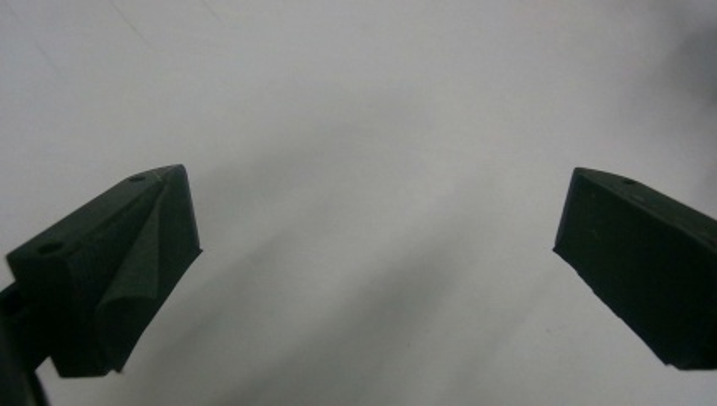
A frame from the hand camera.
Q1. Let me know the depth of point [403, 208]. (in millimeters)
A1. It's about 137 millimeters away.

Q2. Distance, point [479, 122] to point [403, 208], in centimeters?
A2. 5.9 centimeters or so.

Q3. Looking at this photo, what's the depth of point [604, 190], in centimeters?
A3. Point [604, 190] sits about 7.9 centimeters away.

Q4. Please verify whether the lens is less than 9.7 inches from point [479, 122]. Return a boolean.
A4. True

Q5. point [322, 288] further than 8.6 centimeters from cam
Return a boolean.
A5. True

